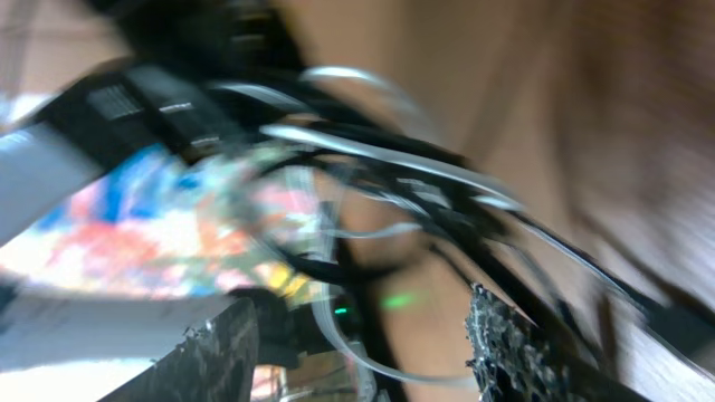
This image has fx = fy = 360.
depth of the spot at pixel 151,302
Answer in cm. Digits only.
39.0

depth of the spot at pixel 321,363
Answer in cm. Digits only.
42.5

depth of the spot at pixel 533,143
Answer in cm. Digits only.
18.9

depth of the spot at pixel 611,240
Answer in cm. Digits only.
15.2

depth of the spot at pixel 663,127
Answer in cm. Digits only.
13.1

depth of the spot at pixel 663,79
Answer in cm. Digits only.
13.0

